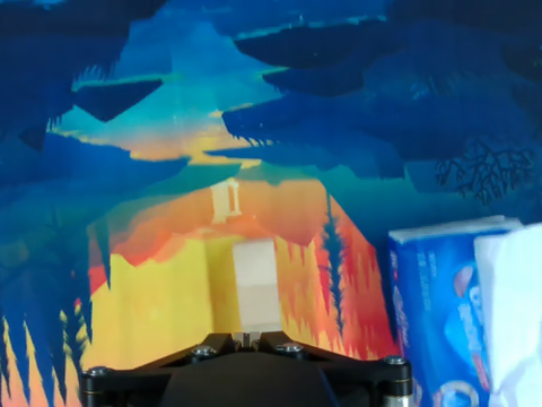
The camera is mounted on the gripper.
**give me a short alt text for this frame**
Gripper over a colorful landscape-print surface

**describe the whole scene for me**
The camera looks down at a surface printed with a colorful landscape in blues, oranges and yellows. A black gripper is at the bottom edge with a pale rectangular shape just ahead of it. A blue package and something white are on the right side.

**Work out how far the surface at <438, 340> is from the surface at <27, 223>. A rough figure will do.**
around 12 inches

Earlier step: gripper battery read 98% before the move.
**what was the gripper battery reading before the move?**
98%

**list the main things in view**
gripper, printed surface, pale rectangle, blue package, white item

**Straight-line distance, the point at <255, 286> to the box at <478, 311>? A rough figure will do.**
around 6 inches

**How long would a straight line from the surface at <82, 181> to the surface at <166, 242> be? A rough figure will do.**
around 3 inches

